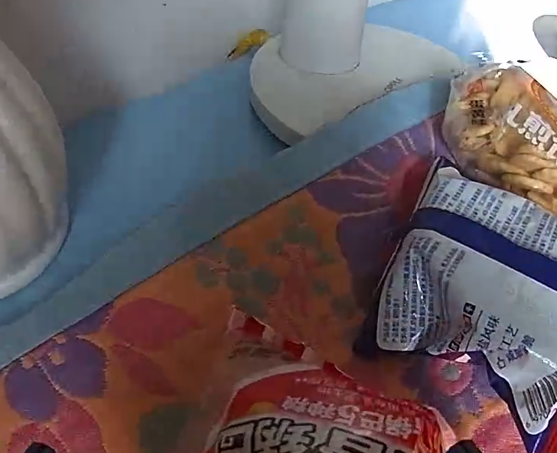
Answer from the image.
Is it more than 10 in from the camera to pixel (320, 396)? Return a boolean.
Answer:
false
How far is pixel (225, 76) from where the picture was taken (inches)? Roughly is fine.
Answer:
12 in
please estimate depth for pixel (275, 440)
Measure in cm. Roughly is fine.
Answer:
10 cm
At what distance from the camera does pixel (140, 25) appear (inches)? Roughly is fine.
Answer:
10 in
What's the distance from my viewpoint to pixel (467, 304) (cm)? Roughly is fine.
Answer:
14 cm
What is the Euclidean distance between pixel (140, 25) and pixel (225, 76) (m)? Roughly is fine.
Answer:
0.07 m
